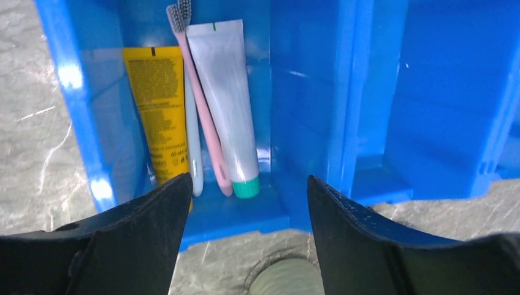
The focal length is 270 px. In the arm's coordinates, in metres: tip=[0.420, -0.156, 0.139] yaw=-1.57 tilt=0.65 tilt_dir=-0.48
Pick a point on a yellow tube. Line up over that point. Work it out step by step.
Yellow tube: pixel (154, 64)
Spot straight below the gripper: (215, 134)
Gap right in the picture ≈ -0.047 m
Gap up in the picture ≈ 0.061 m
Picture right, in the arm's axes = (cos(yaw), sin(yaw)) = (cos(-1.57), sin(-1.57)) = (0.001, -1.000)
Picture up, in the arm's axes = (-sin(yaw), cos(yaw)) = (1.000, 0.001)
Move = gap right × picture right + gap up × picture up = -0.047 × (0.001, -1.000) + 0.061 × (1.000, 0.001) = (0.061, 0.047) m
Target = tip + move = (0.420, -0.156) + (0.061, 0.047) = (0.481, -0.109) m
Length of the move = √(0.061² + 0.047²) = 0.077 m
Lined up before moving (within 0.02 m)? 0.077 ≥ 0.02, so no
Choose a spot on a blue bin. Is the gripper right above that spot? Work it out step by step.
Blue bin: pixel (383, 77)
Spot straight below the gripper: (215, 134)
Gap right in the picture ≈ 0.192 m
Gap up in the picture ≈ 0.048 m
Picture right, in the arm's axes = (cos(yaw), sin(yaw)) = (cos(-1.57), sin(-1.57)) = (0.001, -1.000)
Picture up, in the arm's axes = (-sin(yaw), cos(yaw)) = (1.000, 0.001)
Move = gap right × picture right + gap up × picture up = 0.192 × (0.001, -1.000) + 0.048 × (1.000, 0.001) = (0.048, -0.192) m
Target = tip + move = (0.420, -0.156) + (0.048, -0.192) = (0.468, -0.348) m
Length of the move = √(0.048² + (-0.192)²) = 0.198 m
Lined up (within 0.02 m)? 0.198 ≥ 0.02, so no
